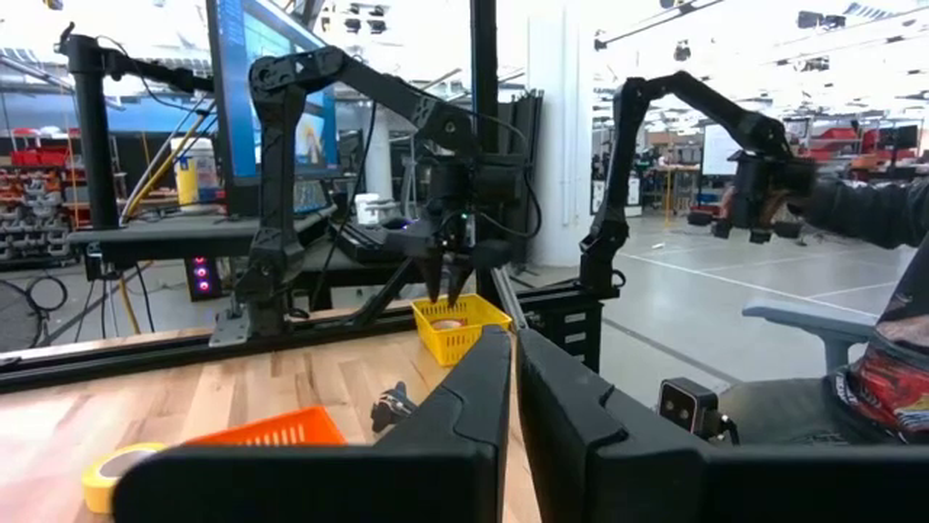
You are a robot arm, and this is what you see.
**Question:** From the jaws, how far left or right is the orange bin near column 269, row 430 (inches)?
**Answer:** Left: 7.1 inches.

**Question:** As viewed from the wrist camera, by how much is the orange bin near column 269, row 430 above or below the gripper's line (inches)?
**Answer:** Down: 8.4 inches.

**Question:** find the forward offset of the orange bin near column 269, row 430 from the fingertips along the gripper's pointing direction
[inches]
**Answer:** 9.0 inches.

